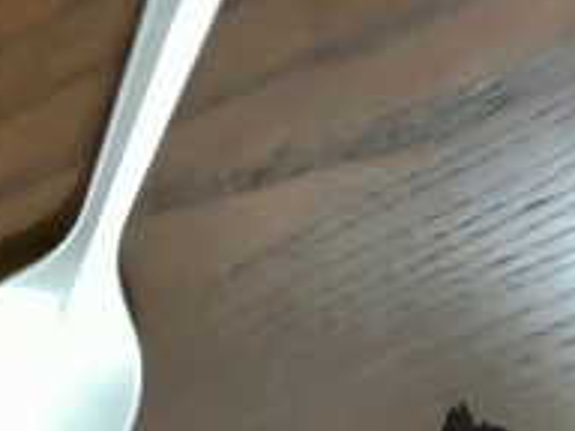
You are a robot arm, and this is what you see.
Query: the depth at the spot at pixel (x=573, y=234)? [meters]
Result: 0.178 m
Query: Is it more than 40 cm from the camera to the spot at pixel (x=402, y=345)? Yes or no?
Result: no
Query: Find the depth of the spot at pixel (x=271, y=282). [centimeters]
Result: 18.1 cm
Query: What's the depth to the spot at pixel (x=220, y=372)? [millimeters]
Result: 189 mm
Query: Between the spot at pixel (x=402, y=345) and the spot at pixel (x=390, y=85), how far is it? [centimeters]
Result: 5.0 cm
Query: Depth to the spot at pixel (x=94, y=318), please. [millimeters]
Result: 175 mm
